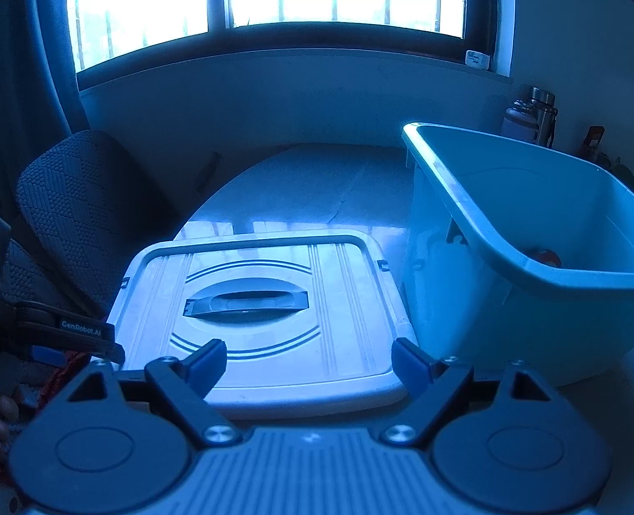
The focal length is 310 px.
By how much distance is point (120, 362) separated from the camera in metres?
0.217

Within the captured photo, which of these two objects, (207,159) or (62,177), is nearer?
(62,177)

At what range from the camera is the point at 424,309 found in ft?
0.856

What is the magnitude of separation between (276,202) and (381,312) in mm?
280

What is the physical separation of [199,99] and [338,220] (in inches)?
19.76

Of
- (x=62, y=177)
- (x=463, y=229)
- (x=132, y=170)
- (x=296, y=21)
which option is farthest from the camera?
(x=132, y=170)

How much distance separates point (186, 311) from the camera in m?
0.299

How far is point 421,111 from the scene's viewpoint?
0.645 m

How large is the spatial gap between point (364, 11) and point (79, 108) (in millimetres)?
819

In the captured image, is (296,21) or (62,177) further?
(296,21)

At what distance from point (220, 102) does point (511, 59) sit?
716 millimetres

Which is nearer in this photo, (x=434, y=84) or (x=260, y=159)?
(x=434, y=84)

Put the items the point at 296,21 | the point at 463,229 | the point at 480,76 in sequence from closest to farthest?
the point at 463,229, the point at 480,76, the point at 296,21

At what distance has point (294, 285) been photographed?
1.082 ft

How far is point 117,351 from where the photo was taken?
210 millimetres

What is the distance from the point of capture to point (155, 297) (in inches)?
12.12

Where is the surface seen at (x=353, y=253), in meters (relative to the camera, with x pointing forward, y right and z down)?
(0.366, 0.043, -0.005)

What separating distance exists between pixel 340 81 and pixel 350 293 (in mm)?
531

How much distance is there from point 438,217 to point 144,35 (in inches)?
39.78

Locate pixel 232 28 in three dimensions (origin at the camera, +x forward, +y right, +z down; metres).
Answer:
(0.635, -0.220, -0.614)

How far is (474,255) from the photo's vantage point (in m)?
0.155

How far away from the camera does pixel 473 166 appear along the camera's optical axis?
27.9cm

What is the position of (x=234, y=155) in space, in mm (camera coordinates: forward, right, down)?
(749, -211, -263)
